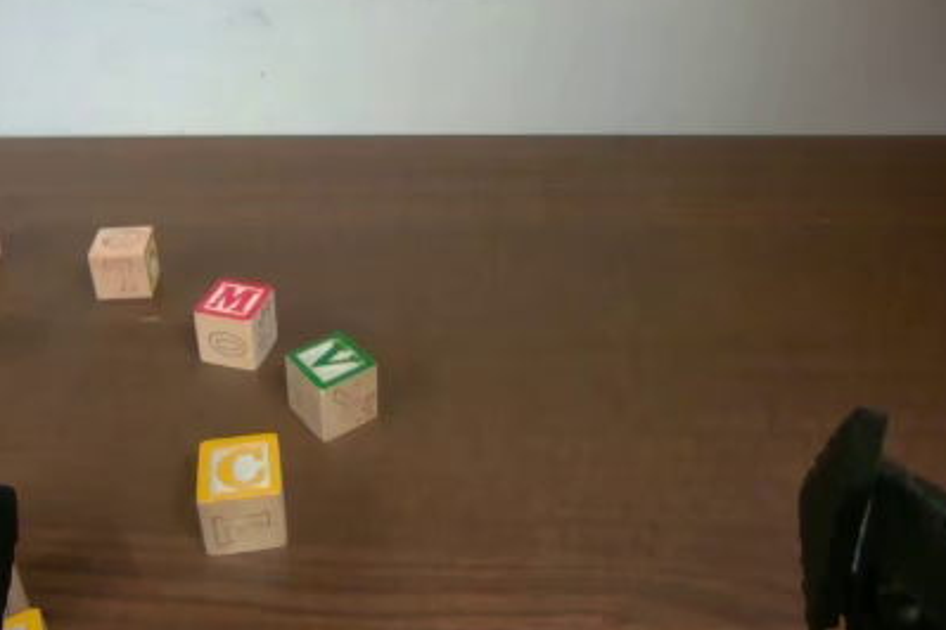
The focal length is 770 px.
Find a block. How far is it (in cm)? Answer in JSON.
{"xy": [240, 486], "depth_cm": 27.9}
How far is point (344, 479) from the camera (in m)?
0.318
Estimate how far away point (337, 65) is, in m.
0.600
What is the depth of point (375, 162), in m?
0.587
